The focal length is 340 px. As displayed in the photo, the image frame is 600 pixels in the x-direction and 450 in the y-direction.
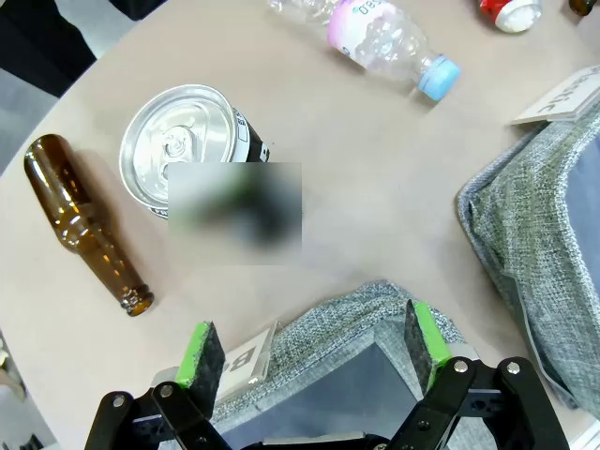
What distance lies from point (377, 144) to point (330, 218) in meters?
0.066

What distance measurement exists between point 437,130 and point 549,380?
0.667 feet

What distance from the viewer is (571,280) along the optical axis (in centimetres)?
12.1

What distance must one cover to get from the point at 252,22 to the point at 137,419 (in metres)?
0.306

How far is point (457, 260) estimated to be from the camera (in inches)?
8.98

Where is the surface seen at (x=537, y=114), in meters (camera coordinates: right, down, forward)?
(0.177, -0.086, 0.200)

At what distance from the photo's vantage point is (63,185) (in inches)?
9.12

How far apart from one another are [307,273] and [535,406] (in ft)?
0.609

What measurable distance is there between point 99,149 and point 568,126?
0.371 metres

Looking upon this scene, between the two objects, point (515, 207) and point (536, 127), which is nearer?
point (515, 207)

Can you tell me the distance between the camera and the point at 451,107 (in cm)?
23.7

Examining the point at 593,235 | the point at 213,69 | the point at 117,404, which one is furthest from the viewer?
the point at 213,69

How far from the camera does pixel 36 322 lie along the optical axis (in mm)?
270

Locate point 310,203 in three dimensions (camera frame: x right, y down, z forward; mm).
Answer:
(7, -19, 245)

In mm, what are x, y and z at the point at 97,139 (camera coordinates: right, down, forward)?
(-194, -87, 276)

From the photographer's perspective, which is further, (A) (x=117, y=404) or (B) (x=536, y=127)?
(B) (x=536, y=127)

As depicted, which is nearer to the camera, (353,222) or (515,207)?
(515,207)

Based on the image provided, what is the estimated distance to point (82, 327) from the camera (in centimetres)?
26.2

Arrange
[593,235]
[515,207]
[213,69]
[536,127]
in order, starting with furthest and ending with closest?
[213,69]
[536,127]
[593,235]
[515,207]

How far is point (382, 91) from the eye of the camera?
0.245 metres

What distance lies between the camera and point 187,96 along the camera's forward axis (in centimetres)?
12.8

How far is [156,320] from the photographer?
0.253 metres

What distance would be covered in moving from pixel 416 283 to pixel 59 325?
326 millimetres
